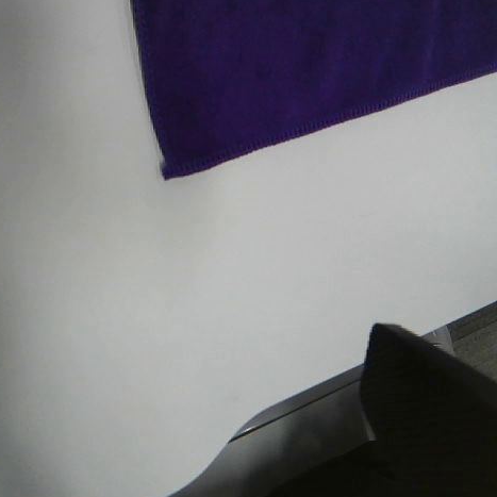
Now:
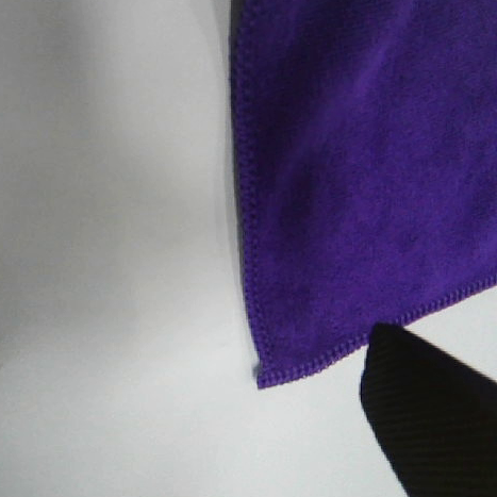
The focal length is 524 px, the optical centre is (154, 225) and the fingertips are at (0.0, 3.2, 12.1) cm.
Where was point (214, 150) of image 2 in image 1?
out of view
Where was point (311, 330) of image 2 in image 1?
[199, 135]
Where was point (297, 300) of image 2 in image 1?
[186, 110]
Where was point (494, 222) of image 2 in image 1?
[329, 67]
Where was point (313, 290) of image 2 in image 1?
[196, 104]
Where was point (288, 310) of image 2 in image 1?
[180, 116]
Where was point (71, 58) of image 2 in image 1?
out of view
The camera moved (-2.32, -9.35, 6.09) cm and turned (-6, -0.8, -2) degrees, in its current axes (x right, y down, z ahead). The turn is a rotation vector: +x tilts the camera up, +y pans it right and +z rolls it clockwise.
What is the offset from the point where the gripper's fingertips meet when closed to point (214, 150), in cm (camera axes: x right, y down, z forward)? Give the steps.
In image 1: out of view, so can't triangulate
Depth by eye ≈ 12.8 cm
Right of the camera = (x − centre x) × depth / focal length = (214 − 154) × 12.8 / 524 = 1.5 cm
Down from the camera = (y − centre y) × depth / focal length = (150 − 225) × 12.8 / 524 = -1.8 cm
Offset = (right, down, depth) − fingertips = (1.5, -1.8, 12.8) − (0.0, 3.2, 12.1) = (1.5, -5.0, 0.7) cm
Is that point where the fingertips would close? no
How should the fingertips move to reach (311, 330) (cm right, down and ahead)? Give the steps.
In image 1: (199, 135)
Lens distortion: small
With the camera's turn undone = (199, 135) rotated by (6, 0.8, 2) degrees = (212, 79)
Disparity in y = 79 − 330 = -251 px
Pixels from centre = 79 − 225 = -146 px
Depth = (focal length × move down − pixels from centre × move ahead) / disparity = (524 × (-9.35) − (-146) × 6.09) / (-251) = (-4899.4 − (-889.14)) / (-251) = -4010.26 / (-251) = 16.0 cm
Right of the camera = (x − centre x) × depth / focal length = (311 − 154) × 16.0 / 524 = 4.8 cm
Down from the camera = (y − centre y) × depth / focal length = (330 − 225) × 16.0 / 524 = 3.2 cm
Offset = (right, down, depth) − fingertips = (4.8, 3.2, 16.0) − (0.0, 3.2, 12.1) = (4.8, 0.0, 3.9) cm
Is that point where the fingertips would close? no
